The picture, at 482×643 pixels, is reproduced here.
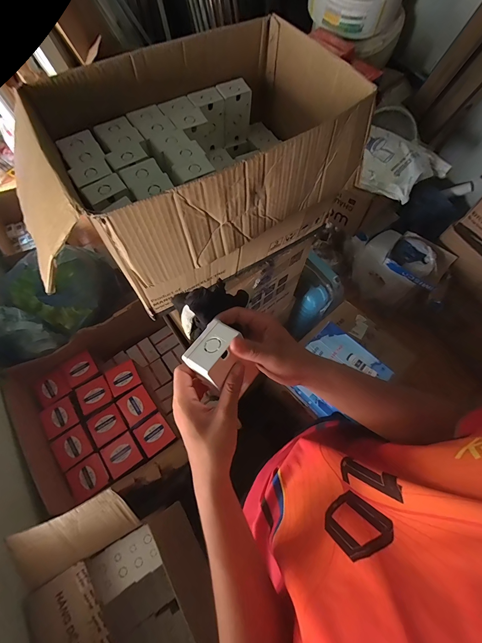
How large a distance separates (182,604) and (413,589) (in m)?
0.730

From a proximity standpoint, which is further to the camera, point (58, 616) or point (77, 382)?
point (77, 382)

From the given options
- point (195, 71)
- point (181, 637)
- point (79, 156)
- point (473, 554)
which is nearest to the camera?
point (473, 554)

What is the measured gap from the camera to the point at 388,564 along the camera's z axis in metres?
0.225

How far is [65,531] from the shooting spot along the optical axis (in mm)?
670

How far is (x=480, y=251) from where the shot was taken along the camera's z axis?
132.3cm

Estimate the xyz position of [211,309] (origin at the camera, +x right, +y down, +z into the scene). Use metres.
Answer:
(-0.036, -0.015, 0.358)

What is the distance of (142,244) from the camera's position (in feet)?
1.262

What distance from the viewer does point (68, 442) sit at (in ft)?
3.482

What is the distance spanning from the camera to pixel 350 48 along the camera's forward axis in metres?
1.442

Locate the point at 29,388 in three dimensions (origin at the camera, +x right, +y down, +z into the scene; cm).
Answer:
(-80.8, 25.7, 110.8)

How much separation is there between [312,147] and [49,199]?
359 millimetres

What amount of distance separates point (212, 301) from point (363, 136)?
37.6cm

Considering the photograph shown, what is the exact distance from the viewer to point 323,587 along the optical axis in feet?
0.808

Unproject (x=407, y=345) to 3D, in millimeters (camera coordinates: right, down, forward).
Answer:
(938, 136, 1637)

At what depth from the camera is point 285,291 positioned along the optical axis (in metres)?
0.858

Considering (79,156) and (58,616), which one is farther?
(58,616)

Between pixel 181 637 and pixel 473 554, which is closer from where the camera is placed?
pixel 473 554

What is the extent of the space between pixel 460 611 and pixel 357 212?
1470 mm

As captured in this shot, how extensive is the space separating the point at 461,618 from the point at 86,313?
122.8cm

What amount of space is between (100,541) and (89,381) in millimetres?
607

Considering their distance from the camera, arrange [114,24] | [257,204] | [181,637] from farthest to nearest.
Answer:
[114,24] → [181,637] → [257,204]

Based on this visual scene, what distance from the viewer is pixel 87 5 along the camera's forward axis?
1487 mm
